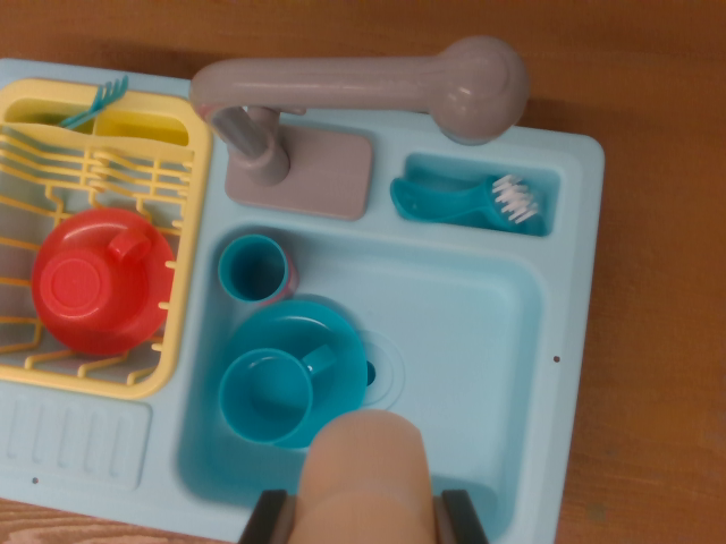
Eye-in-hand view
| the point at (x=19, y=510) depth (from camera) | 519 mm |
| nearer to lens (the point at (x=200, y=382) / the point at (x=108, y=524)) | the point at (x=200, y=382) |
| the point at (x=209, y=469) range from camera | 454 mm |
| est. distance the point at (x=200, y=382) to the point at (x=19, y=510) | 205 mm |
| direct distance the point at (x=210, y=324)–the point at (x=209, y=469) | 97 mm |
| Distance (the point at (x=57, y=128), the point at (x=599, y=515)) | 445 mm |
